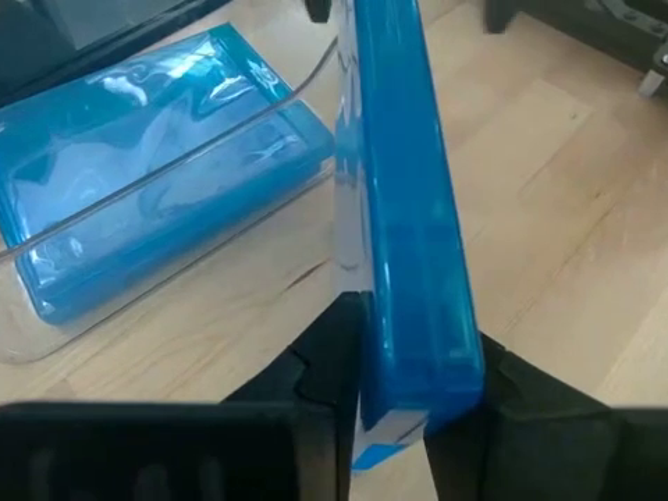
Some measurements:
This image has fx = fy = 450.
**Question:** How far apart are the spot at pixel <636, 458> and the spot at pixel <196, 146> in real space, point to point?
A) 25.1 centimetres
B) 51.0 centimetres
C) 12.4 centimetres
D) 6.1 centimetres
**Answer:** A) 25.1 centimetres

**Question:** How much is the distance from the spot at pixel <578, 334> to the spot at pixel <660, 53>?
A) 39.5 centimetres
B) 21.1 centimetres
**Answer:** B) 21.1 centimetres

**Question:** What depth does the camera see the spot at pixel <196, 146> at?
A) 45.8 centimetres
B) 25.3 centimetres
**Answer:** B) 25.3 centimetres

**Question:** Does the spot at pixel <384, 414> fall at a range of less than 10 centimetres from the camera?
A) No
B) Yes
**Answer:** B) Yes

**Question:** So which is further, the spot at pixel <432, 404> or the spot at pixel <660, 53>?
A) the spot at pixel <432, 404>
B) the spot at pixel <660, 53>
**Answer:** B) the spot at pixel <660, 53>

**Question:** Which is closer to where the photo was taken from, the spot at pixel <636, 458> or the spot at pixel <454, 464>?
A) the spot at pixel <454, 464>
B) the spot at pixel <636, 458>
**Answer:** B) the spot at pixel <636, 458>

